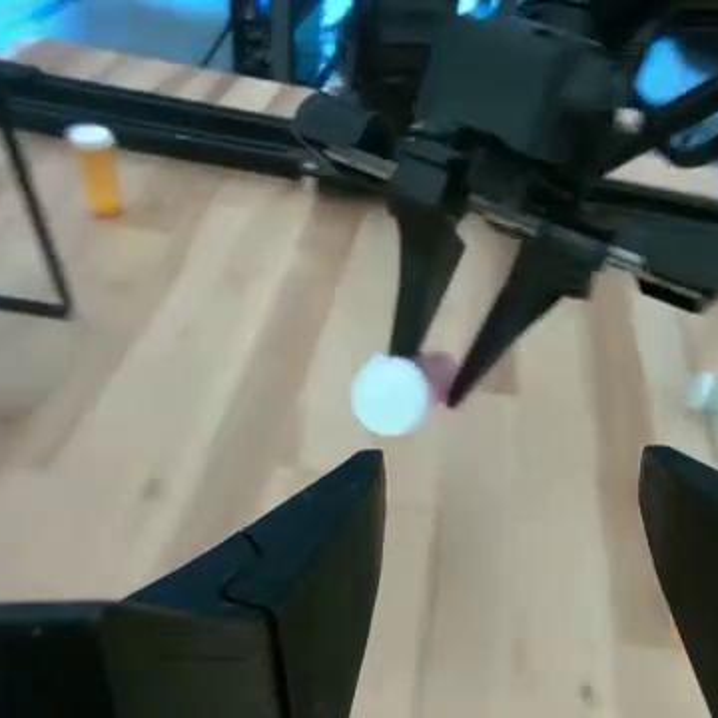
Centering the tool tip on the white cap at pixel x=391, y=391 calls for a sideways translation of 1.2 inches left.
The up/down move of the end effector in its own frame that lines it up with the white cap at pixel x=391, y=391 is 1.0 inches down.
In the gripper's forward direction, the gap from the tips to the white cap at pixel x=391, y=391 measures 4.0 inches.
